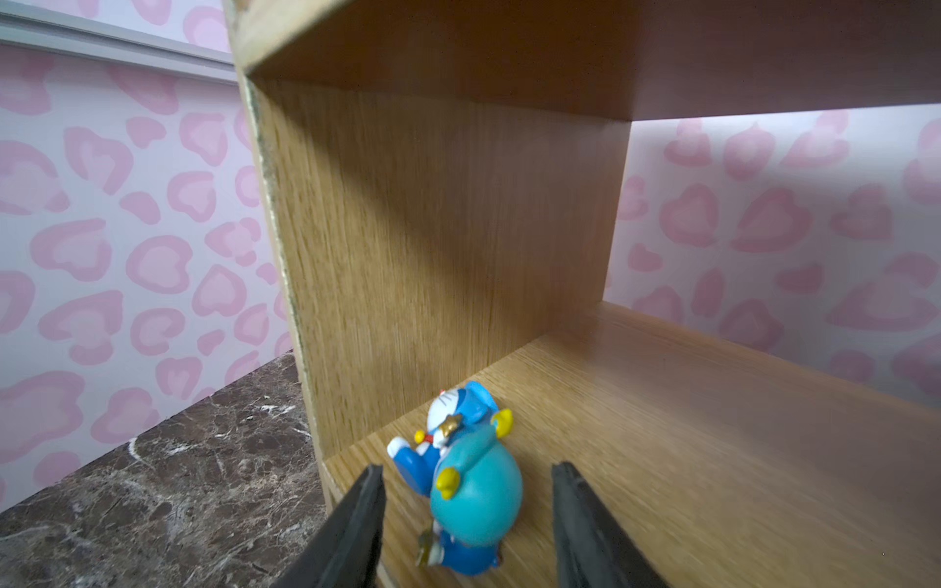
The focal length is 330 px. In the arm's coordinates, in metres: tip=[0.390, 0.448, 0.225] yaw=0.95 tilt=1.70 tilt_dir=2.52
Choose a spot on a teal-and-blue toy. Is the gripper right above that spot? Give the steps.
Teal-and-blue toy: at (476, 499)
Going straight down, the gripper lands at: (469, 503)
Error right in the image ≈ 0.002 m
Error up in the image ≈ 0.001 m
Image right, in the arm's axes = (cos(yaw), sin(yaw)) = (cos(0.95), sin(0.95)) = (0.582, 0.813)
Image up, in the arm's axes = (-sin(yaw), cos(yaw)) = (-0.813, 0.582)
Move = error right × image right + error up × image up = 0.002 × (0.582, 0.813) + 0.001 × (-0.813, 0.582) = (0.000, 0.002) m
Goal = tip + move = (0.390, 0.448) + (0.000, 0.002) = (0.390, 0.450) m
Length of the move = √(0.000² + 0.002²) = 0.002 m
Lined up (within 0.02 m)? 0.002 < 0.02, so yes
